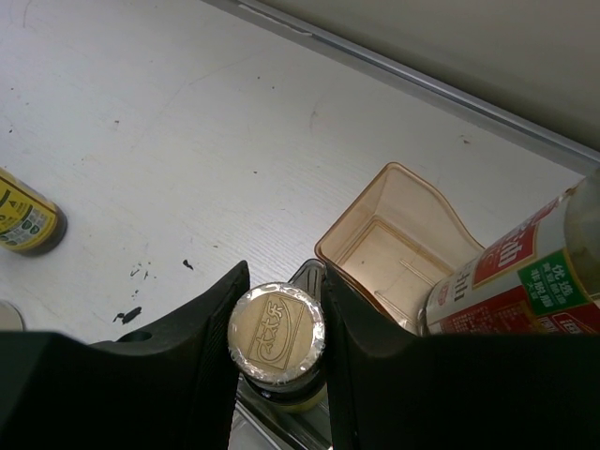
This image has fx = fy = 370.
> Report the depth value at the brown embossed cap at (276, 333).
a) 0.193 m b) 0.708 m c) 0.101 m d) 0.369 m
c
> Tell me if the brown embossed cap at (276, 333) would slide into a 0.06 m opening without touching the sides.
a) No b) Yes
b
